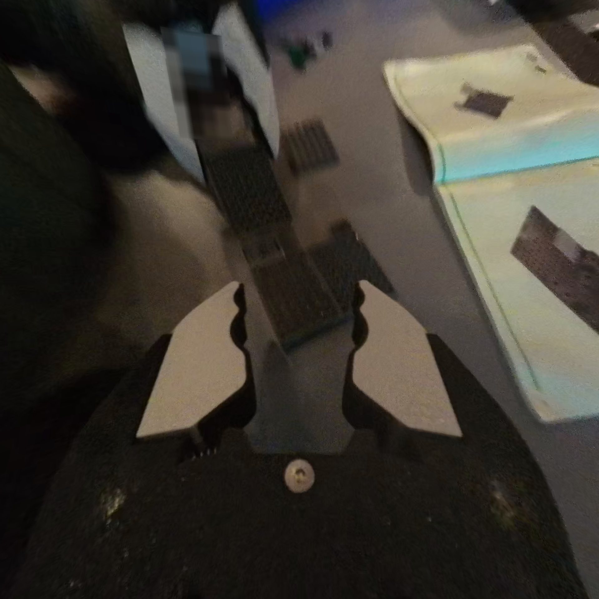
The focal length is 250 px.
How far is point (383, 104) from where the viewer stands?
281 mm

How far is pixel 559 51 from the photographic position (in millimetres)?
289

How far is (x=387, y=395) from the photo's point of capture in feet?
0.23

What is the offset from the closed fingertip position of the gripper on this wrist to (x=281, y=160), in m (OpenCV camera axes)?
(-0.019, -0.135, 0.117)

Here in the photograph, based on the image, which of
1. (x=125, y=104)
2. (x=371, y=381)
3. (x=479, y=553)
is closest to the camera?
(x=479, y=553)

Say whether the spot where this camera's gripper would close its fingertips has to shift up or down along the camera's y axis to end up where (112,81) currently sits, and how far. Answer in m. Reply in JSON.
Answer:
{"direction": "up", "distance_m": 0.213}

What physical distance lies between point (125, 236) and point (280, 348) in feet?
0.61

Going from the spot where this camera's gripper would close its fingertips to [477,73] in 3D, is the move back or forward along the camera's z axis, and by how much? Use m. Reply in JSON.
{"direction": "forward", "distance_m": 0.140}

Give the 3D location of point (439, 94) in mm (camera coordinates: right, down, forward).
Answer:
(153, -224, 275)

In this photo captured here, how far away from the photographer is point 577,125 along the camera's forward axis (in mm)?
218

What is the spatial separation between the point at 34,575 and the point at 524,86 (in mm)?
446

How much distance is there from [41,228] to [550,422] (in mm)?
364

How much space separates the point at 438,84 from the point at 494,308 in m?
0.27

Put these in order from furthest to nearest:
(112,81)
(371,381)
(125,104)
(125,104)
(112,81)
(371,381)

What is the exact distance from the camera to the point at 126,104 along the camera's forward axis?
0.29m

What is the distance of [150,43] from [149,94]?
0.099 feet

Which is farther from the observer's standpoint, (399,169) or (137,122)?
(137,122)

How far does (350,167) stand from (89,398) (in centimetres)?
28.6

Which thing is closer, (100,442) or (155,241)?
(100,442)

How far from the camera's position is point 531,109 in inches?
9.12

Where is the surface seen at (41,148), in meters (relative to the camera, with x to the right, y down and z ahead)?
(-0.196, -0.115, 0.191)

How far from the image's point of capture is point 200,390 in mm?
71

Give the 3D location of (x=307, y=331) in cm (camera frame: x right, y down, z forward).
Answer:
(0.5, 2.3, 17.9)

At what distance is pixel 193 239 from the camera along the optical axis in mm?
232

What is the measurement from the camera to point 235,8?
168 mm

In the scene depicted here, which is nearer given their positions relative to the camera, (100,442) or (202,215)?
(100,442)

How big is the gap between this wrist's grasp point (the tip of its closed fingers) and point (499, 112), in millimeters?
267
